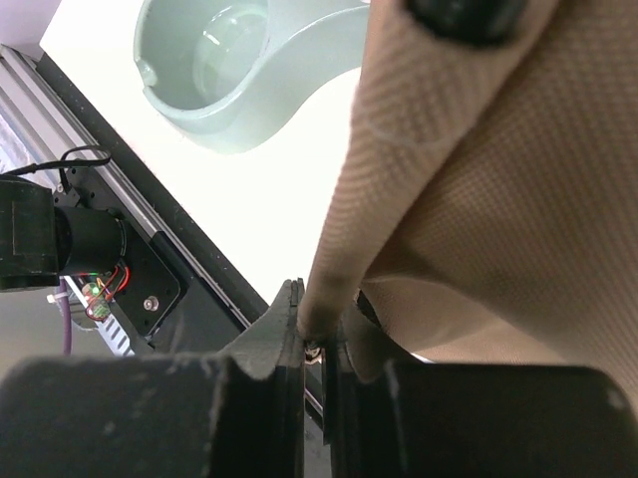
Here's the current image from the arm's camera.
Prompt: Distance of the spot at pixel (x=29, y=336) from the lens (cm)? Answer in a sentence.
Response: Seen from the camera, the spot at pixel (x=29, y=336) lies at a depth of 44.9 cm.

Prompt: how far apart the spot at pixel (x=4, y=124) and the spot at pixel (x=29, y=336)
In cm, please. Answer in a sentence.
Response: A straight line from the spot at pixel (x=4, y=124) to the spot at pixel (x=29, y=336) would be 25.9 cm long.

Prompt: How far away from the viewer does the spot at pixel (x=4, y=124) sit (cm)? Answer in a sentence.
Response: The estimated depth of the spot at pixel (x=4, y=124) from the camera is 47.2 cm.

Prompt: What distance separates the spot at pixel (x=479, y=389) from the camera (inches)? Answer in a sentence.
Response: The range from the camera to the spot at pixel (x=479, y=389) is 1.3 in.

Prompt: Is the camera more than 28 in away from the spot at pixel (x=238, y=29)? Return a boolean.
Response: false

